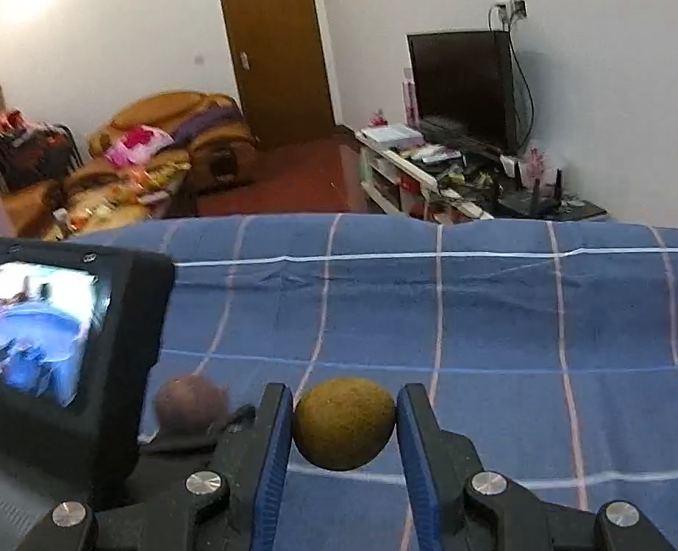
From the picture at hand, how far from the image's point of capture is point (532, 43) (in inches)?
51.14

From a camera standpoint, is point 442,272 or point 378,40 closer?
point 442,272

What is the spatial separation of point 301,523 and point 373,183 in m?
2.35

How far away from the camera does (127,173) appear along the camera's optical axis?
9.557 feet

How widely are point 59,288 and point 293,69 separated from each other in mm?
4404

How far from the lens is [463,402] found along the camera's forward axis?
0.867 feet

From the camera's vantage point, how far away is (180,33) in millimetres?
3595

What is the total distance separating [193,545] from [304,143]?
14.617 feet

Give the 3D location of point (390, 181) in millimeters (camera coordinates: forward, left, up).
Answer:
(2155, -251, 455)

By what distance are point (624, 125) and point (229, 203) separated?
257.6cm

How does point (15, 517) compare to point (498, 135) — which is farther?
point (498, 135)

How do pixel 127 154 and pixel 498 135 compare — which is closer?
pixel 498 135

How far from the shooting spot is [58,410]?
0.358 feet

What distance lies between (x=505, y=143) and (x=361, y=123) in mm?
2468

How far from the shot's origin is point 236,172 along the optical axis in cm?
321.8

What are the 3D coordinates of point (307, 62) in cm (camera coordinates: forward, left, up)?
(404.1, 31.1, 206.7)

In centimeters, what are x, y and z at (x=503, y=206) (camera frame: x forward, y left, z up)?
(128.5, -49.3, 20.9)

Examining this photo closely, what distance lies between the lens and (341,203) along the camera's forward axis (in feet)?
9.05

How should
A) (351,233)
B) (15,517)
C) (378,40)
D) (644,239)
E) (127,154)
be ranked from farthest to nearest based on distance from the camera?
(127,154) > (378,40) > (351,233) > (644,239) > (15,517)

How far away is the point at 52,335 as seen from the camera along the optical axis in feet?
0.39

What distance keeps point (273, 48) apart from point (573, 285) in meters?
4.28

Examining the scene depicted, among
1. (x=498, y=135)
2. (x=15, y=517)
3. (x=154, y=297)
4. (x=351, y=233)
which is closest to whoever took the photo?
(x=15, y=517)

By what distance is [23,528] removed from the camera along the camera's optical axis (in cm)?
8.4
